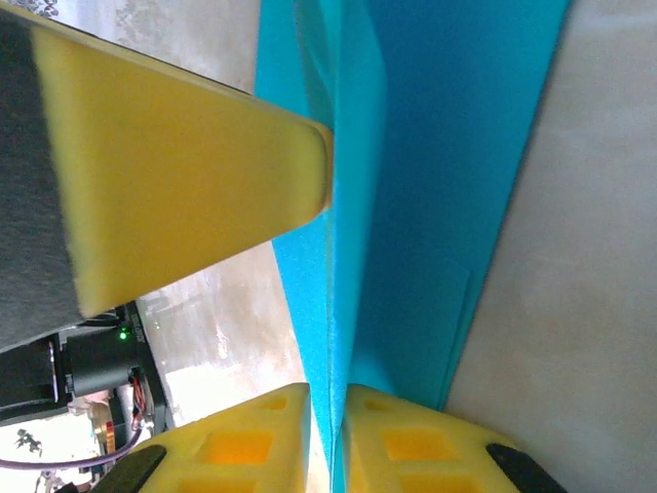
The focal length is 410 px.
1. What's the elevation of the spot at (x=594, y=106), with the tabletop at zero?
0 millimetres
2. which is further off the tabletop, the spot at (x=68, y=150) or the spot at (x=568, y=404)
the spot at (x=68, y=150)
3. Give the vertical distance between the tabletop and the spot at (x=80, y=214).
58 millimetres
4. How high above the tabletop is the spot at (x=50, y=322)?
63 millimetres
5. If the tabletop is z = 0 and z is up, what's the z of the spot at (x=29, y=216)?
63 millimetres
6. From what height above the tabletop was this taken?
60 millimetres
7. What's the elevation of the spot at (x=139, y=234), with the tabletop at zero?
51 millimetres
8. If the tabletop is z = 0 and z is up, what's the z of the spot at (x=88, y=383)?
55 millimetres
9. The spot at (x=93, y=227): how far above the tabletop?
57 millimetres
